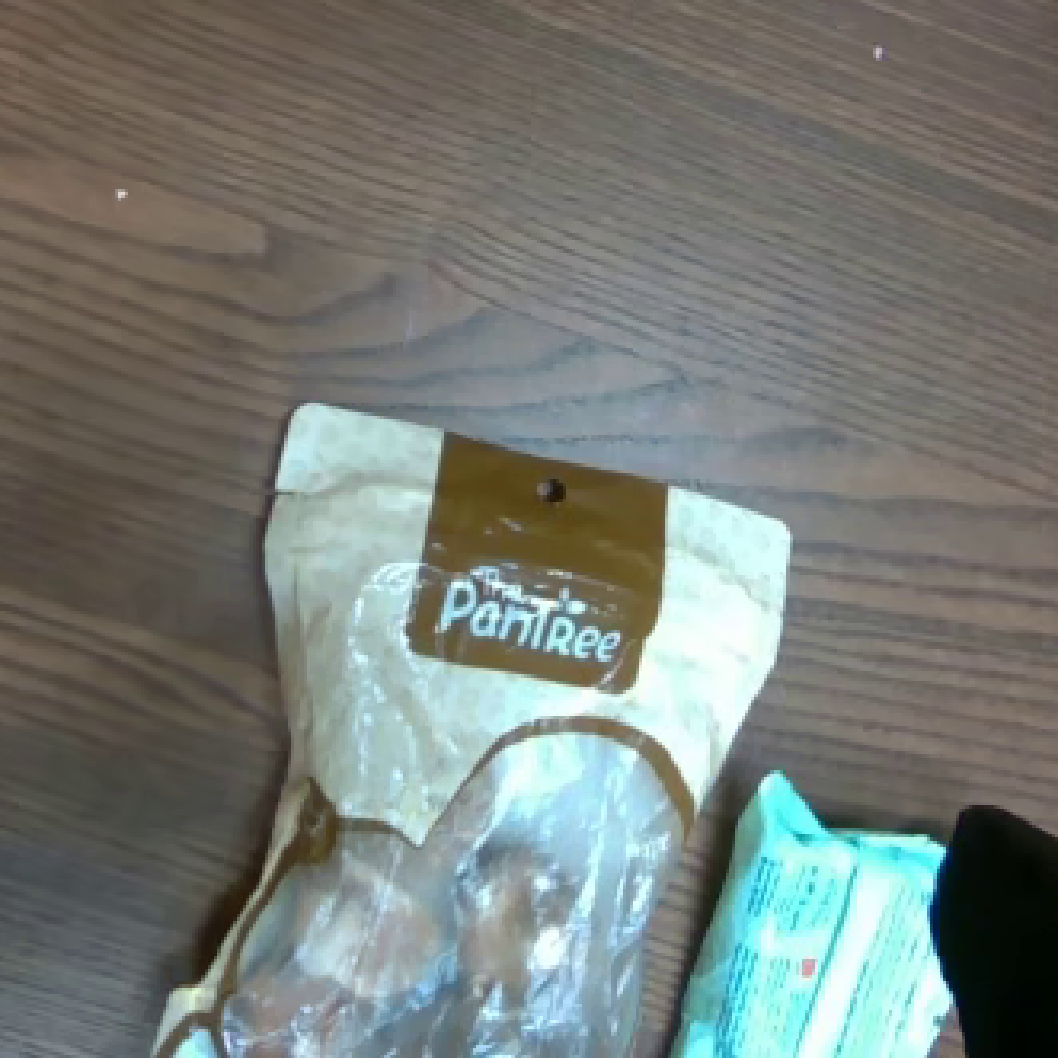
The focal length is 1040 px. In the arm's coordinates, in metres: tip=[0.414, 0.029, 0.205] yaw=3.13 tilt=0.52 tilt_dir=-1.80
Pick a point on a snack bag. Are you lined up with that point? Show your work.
Snack bag: at (532, 599)
Spot straight below the gripper: (341, 646)
Gap right in the image ≈ 0.052 m
Gap up in the image ≈ 0.013 m
Image right, in the arm's axes = (cos(yaw), sin(yaw)) = (cos(3.13), sin(3.13)) = (-1.000, 0.012)
Image up, in the arm's axes = (-sin(yaw), cos(yaw)) = (-0.012, -1.000)
Move = gap right × image right + gap up × image up = 0.052 × (-1.000, 0.012) + 0.013 × (-0.012, -1.000) = (-0.052, -0.012) m
New position = tip + move = (0.414, 0.029) + (-0.052, -0.012) = (0.362, 0.017) m
Distance to move = √((-0.052)² + (-0.012)²) = 0.053 m
Lined up (within 0.02 m)? 0.053 ≥ 0.02, so no
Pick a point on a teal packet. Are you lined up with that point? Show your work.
Teal packet: at (816, 976)
Spot straight below the gripper: (341, 646)
Gap right in the image ≈ 0.134 m
Gap up in the image ≈ -0.092 m
Image right, in the arm's axes = (cos(yaw), sin(yaw)) = (cos(3.13), sin(3.13)) = (-1.000, 0.012)
Image up, in the arm's axes = (-sin(yaw), cos(yaw)) = (-0.012, -1.000)
Move = gap right × image right + gap up × image up = 0.134 × (-1.000, 0.012) + (-0.092) × (-0.012, -1.000) = (-0.133, 0.094) m
New position = tip + move = (0.414, 0.029) + (-0.133, 0.094) = (0.281, 0.123) m
Distance to move = √((-0.133)² + 0.094²) = 0.163 m
Lined up (within 0.02 m)? 0.163 ≥ 0.02, so no
